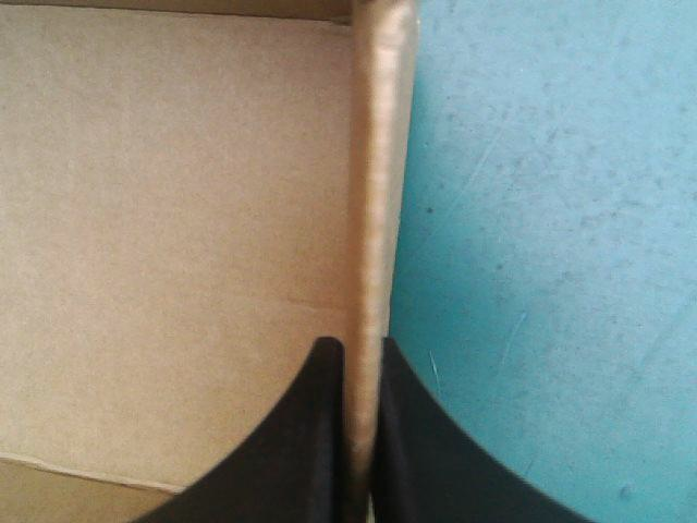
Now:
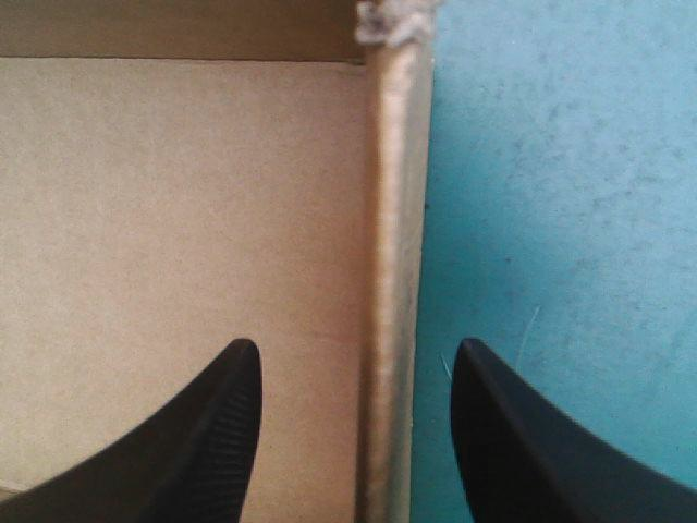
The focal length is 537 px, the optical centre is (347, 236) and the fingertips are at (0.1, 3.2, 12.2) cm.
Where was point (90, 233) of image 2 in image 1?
[61, 191]
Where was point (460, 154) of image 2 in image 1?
[465, 165]
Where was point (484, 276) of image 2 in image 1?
[476, 279]
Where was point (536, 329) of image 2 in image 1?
[520, 335]
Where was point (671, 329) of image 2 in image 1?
[644, 344]
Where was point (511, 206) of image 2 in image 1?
[507, 216]
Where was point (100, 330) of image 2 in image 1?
[71, 292]
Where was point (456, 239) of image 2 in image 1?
[454, 241]
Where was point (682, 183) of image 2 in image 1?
[662, 209]
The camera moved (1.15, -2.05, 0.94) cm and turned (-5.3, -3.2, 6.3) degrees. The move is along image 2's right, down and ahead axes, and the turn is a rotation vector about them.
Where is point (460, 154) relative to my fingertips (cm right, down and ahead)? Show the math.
Match in image 1: (465, 165)
Lens distortion: small
With the camera's turn undone = (465, 165) rotated by (5.3, 3.2, -6.3) degrees = (488, 98)
Shift in y = 98 - 154 = -56 px
Pixels from centre = 98 - 236 = -138 px
Depth = (focal length * move down - pixels from centre * move ahead) / shift = (537 * (-2.05) - (-138) * 0.94) / (-56) = (-1100.85 - (-129.72)) / (-56) = -971.13 / (-56) = 17.3 cm
Right of the camera = (x - centre x) * depth / focal length = (460 - 347) * 17.3 / 537 = 3.6 cm
Down from the camera = (y - centre y) * depth / focal length = (154 - 236) * 17.3 / 537 = -2.6 cm
Offset = (right, down, depth) - fingertips = (3.6, -2.6, 17.3) - (0.1, 3.2, 12.2) = (3.5, -5.8, 5.1) cm
Would the fingertips close on that exact spot? no
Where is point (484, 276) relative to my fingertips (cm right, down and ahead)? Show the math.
Match in image 1: (476, 279)
Lens distortion: small
With the camera's turn undone = (476, 279) rotated by (5.3, 3.2, -6.3) degrees = (509, 213)
Shift in y = 213 - 276 = -63 px
Pixels from centre = 213 - 236 = -23 px
Depth = (focal length * move down - pixels from centre * move ahead) / shift = (537 * (-2.05) - (-23) * 0.94) / (-63) = (-1100.85 - (-21.62)) / (-63) = -1079.23 / (-63) = 17.1 cm
Right of the camera = (x - centre x) * depth / focal length = (484 - 347) * 17.1 / 537 = 4.4 cm
Down from the camera = (y - centre y) * depth / focal length = (276 - 236) * 17.1 / 537 = 1.3 cm
Offset = (right, down, depth) - fingertips = (4.4, 1.3, 17.1) - (0.1, 3.2, 12.2) = (4.3, -1.9, 4.9) cm
Would the fingertips close on that exact spot? no
